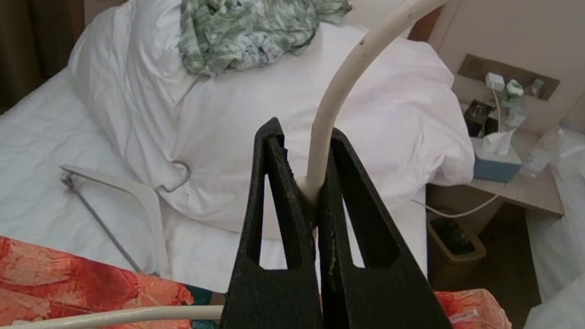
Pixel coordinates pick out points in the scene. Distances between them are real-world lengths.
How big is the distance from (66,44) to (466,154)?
174.8cm

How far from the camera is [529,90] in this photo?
165.5cm

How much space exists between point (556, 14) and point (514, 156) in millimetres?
508

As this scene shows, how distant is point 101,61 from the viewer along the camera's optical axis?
3.701 ft

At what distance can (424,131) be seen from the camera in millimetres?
1117

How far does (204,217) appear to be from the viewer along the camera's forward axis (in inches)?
39.33

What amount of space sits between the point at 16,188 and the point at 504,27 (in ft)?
5.262

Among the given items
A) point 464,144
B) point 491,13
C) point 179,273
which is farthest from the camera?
point 491,13

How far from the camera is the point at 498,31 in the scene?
1.563m

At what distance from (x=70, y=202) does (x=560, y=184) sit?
1531 millimetres

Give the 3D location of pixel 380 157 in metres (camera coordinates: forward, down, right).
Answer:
(1.035, -0.018, 0.206)

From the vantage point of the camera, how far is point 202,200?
995 mm

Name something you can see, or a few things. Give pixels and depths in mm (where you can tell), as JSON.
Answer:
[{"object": "thicker white hanger", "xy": [134, 190]}, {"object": "green-and-white garment", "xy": [248, 16], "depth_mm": 958}]

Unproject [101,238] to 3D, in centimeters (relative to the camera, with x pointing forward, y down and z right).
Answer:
(94.5, 16.4, -42.5)

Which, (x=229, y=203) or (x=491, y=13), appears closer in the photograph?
(x=229, y=203)

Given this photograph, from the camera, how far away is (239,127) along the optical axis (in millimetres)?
952

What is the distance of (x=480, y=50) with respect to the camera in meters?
1.612

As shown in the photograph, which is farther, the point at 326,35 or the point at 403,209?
the point at 403,209
